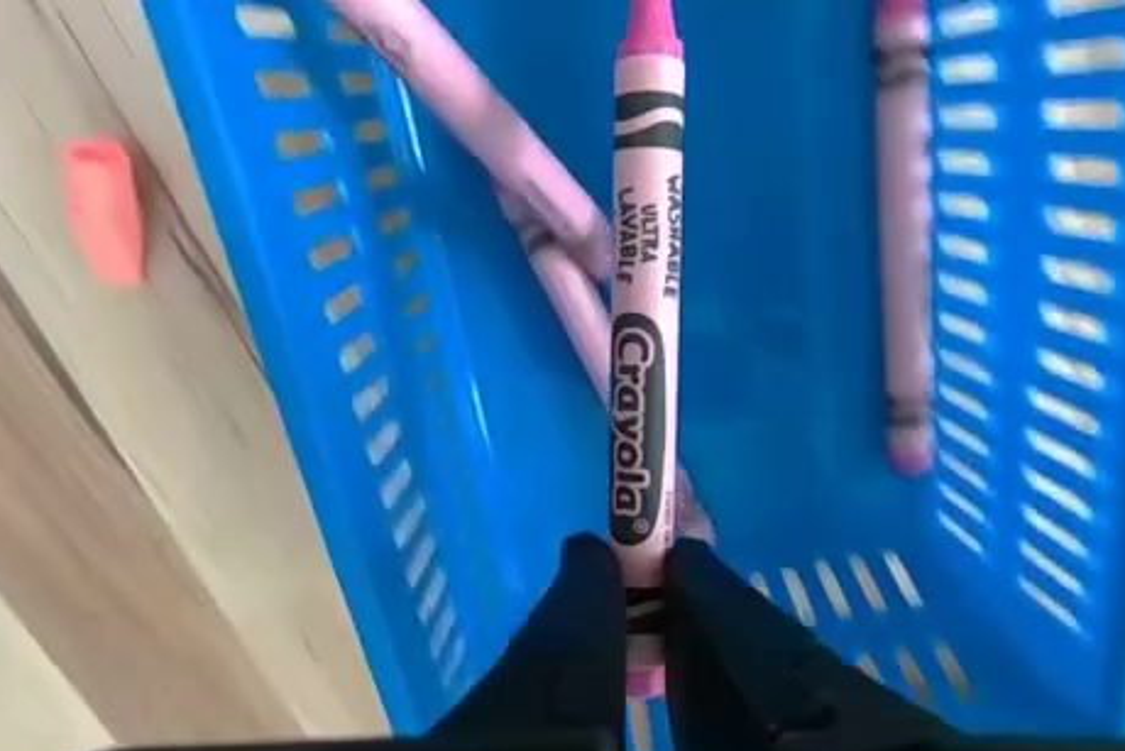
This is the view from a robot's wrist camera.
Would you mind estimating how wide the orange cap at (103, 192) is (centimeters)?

1.3 cm

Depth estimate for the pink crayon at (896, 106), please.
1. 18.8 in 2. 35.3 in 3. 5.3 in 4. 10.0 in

3

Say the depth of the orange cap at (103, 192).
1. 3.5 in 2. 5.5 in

2

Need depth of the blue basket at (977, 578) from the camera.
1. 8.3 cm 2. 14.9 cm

2

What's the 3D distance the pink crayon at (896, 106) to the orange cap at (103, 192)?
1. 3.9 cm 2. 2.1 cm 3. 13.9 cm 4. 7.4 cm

3

